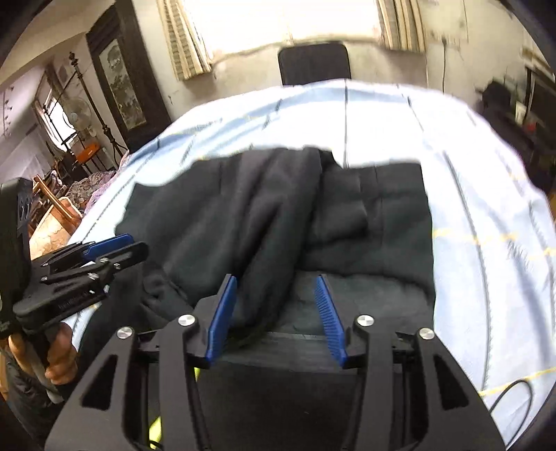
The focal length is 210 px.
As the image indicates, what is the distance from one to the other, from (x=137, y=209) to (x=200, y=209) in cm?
12.5

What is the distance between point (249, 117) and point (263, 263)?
415 mm

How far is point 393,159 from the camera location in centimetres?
26.1

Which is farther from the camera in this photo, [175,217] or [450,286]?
[175,217]

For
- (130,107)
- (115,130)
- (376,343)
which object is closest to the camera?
(376,343)

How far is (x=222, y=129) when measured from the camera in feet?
1.43

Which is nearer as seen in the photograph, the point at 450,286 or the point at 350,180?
the point at 450,286

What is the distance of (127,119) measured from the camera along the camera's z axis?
1416 mm

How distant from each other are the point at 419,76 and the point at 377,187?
1340mm

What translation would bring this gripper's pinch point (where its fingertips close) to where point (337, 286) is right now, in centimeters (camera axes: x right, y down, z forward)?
(4.6, 0.9, 2.6)

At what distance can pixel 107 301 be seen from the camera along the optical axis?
0.20 m

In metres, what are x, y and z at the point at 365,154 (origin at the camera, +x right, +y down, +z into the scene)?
(0.132, -0.108, 0.281)

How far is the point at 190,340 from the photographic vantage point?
66 millimetres

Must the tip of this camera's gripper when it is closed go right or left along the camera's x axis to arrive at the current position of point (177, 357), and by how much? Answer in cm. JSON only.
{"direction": "left", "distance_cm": 3.2}

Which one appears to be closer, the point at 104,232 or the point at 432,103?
the point at 104,232

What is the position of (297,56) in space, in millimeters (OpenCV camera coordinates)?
(135, -1042, 982)

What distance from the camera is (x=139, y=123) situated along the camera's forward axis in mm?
1429

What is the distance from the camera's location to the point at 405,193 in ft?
0.59

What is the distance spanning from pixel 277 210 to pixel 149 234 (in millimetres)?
145

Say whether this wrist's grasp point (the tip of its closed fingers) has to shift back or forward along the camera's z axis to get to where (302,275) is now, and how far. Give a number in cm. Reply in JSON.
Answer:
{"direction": "forward", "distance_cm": 4.1}

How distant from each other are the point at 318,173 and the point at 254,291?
0.12 metres

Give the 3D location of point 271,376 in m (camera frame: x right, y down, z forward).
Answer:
(-0.003, 0.106, 0.126)

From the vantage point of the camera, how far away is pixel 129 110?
133.8 cm

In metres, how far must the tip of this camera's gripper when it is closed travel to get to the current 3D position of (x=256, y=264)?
0.03

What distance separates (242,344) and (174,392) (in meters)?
0.12

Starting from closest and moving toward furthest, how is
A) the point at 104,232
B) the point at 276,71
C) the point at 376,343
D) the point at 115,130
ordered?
the point at 376,343 → the point at 104,232 → the point at 276,71 → the point at 115,130

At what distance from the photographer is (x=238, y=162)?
0.23 metres
